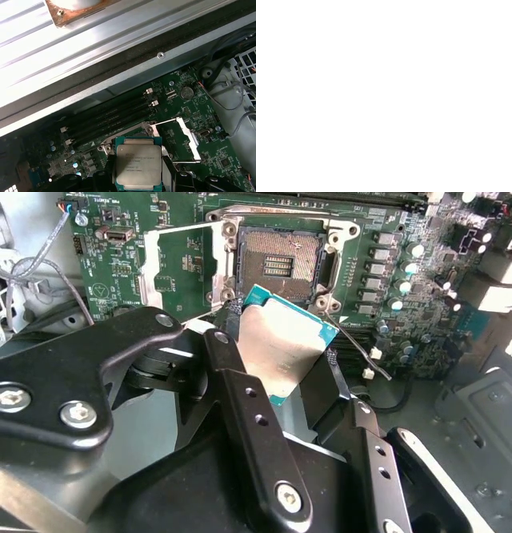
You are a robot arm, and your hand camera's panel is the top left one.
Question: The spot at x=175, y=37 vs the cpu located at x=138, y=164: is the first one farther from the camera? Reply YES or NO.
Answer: NO.

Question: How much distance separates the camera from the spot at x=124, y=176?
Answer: 14.4 centimetres.

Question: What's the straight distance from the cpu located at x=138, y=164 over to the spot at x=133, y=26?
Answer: 23.8 centimetres.

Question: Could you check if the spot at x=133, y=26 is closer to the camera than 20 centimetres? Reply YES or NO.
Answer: NO.

